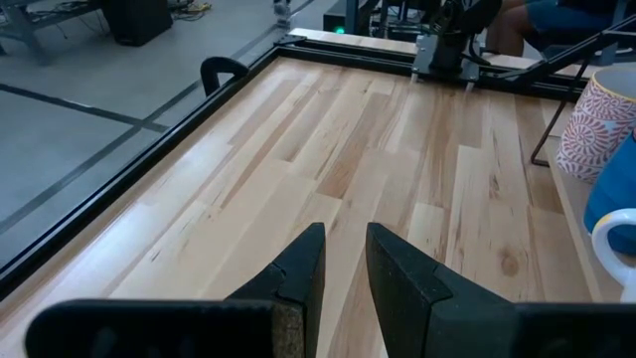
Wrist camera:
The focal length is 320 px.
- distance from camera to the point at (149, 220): 39.0 cm
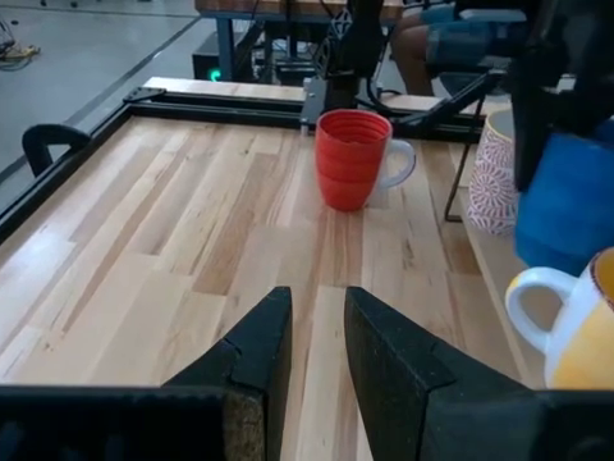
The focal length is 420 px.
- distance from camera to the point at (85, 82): 307.4 cm
